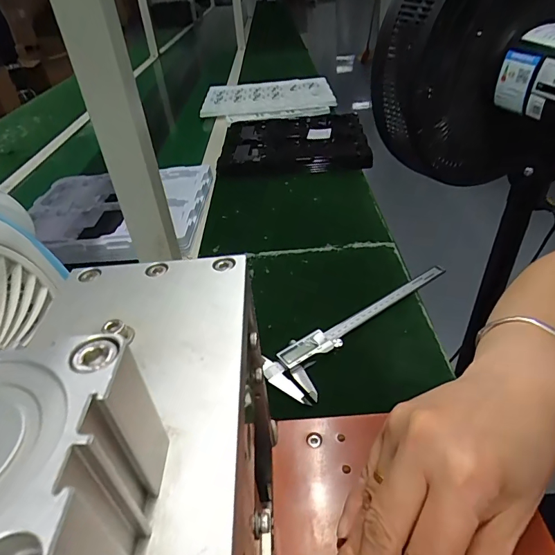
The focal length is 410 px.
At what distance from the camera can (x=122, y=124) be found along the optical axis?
0.391 metres

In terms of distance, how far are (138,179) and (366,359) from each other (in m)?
0.306

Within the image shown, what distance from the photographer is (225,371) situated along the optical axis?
134 mm

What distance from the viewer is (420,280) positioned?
0.538m

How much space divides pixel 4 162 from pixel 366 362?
3.354 ft

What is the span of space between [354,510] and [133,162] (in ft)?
1.181

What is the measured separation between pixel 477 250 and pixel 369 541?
970mm

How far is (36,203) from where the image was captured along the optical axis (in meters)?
0.746

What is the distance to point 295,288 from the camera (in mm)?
581

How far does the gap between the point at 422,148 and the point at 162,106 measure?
199.9cm

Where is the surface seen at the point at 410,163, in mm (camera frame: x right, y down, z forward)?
(199, -170, 618)

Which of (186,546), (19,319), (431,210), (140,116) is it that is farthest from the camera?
(431,210)

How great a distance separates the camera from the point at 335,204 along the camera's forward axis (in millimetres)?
757

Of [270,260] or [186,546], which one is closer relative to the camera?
[186,546]

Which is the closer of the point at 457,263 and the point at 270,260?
the point at 270,260

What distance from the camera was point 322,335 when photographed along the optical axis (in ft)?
1.496

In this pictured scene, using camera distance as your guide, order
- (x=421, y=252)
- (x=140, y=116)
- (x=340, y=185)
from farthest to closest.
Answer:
(x=421, y=252)
(x=340, y=185)
(x=140, y=116)

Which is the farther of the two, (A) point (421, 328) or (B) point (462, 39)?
(B) point (462, 39)

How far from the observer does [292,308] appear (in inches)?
22.41

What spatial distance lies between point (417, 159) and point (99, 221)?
1.677 feet

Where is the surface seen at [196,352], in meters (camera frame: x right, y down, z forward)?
(-0.028, 0.026, 0.143)

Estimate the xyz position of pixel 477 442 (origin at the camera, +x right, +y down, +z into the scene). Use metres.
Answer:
(0.083, 0.068, 0.171)

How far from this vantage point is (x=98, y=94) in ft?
1.222
